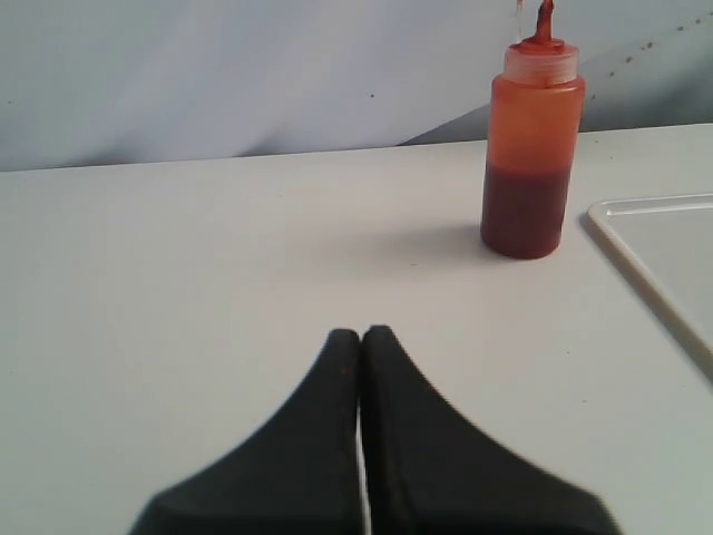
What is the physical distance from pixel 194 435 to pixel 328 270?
0.179 m

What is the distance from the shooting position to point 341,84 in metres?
0.640

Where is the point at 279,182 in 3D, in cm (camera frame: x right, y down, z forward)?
(-8.4, -6.7, 61.1)

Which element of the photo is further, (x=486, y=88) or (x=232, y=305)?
(x=486, y=88)

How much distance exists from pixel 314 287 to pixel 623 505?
9.95 inches

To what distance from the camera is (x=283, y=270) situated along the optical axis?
46.4 cm

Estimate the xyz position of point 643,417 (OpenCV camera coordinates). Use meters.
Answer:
(0.165, 0.100, 0.317)

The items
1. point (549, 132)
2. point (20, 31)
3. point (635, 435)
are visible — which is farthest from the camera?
point (20, 31)

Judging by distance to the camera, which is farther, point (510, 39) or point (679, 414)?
point (510, 39)

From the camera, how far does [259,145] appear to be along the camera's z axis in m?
0.673

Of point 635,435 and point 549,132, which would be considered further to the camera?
point 549,132

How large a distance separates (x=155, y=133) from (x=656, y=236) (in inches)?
21.31

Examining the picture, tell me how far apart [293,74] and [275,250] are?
0.242 m

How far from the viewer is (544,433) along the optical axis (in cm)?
31.0

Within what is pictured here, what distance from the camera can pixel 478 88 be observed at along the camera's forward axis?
0.659 metres

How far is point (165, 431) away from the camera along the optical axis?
12.88 inches

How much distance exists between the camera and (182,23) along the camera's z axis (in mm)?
589

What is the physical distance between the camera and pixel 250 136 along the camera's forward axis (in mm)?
666

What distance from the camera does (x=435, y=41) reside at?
62.4 centimetres

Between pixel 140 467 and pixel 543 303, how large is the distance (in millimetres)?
289

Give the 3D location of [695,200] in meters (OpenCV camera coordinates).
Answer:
(0.321, -0.040, 0.522)

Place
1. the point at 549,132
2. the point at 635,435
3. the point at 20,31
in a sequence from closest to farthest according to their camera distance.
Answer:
the point at 635,435 → the point at 549,132 → the point at 20,31

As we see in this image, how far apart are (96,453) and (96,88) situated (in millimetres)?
443
